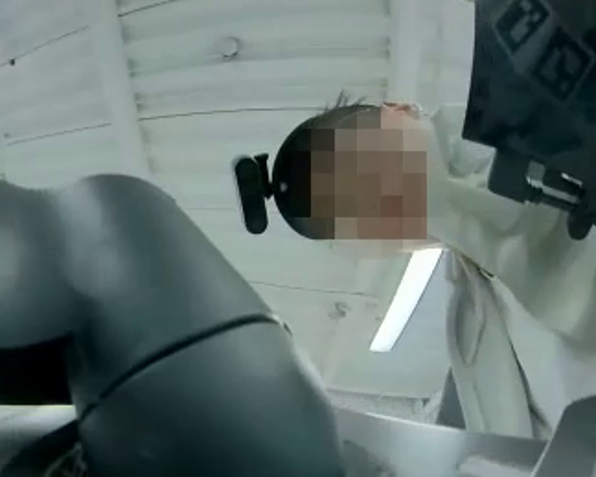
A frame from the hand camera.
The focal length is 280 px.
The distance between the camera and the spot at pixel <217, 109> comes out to 1.64 m.
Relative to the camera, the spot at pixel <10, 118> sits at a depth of 1.46 m.
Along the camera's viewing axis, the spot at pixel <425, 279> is 1.91 m out.
